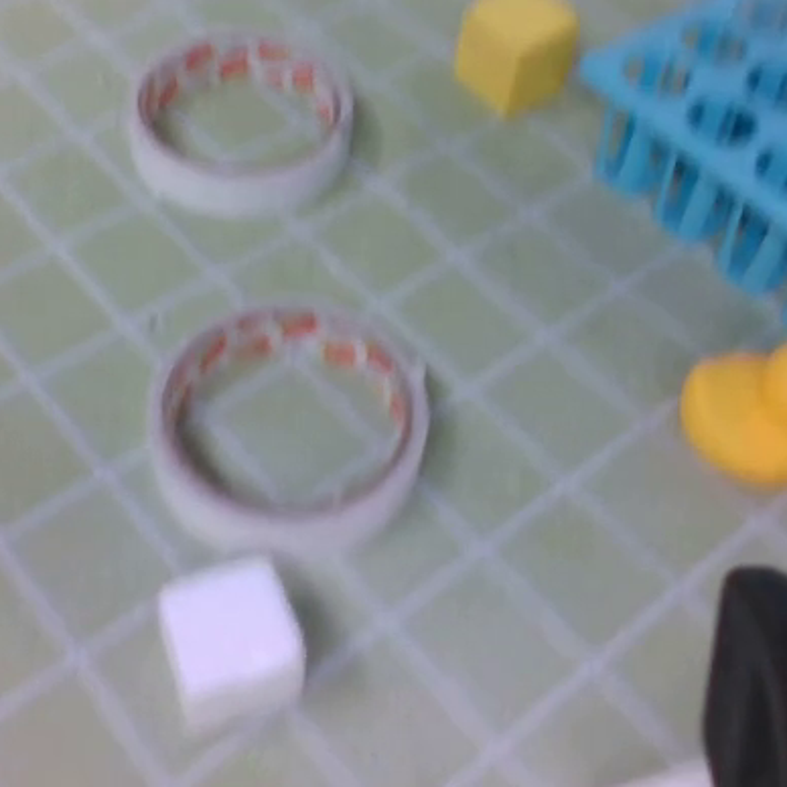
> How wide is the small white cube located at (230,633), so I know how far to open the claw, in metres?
0.040
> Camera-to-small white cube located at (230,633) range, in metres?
0.363
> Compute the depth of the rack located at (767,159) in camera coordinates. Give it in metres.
0.489
